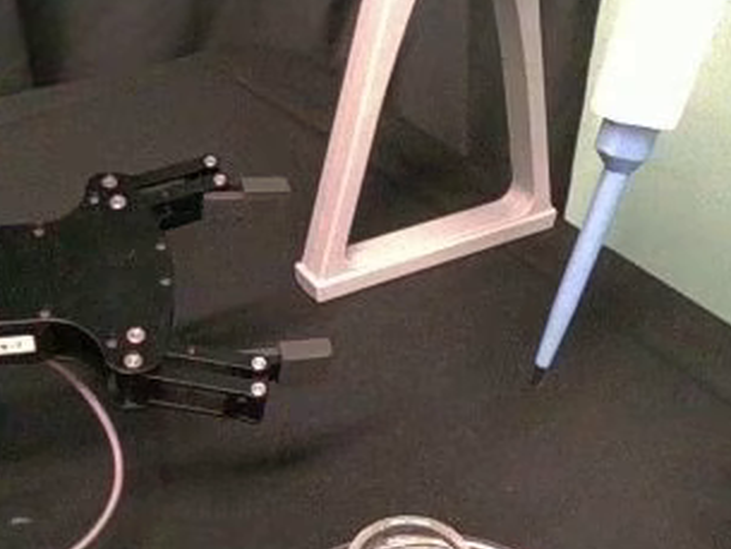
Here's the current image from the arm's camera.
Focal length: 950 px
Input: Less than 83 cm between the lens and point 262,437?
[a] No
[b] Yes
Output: b
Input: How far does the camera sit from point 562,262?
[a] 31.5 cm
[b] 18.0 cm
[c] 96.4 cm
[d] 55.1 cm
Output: d
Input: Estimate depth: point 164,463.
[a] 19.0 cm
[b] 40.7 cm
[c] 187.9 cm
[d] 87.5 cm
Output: b
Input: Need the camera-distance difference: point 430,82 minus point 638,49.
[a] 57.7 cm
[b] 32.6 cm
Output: a
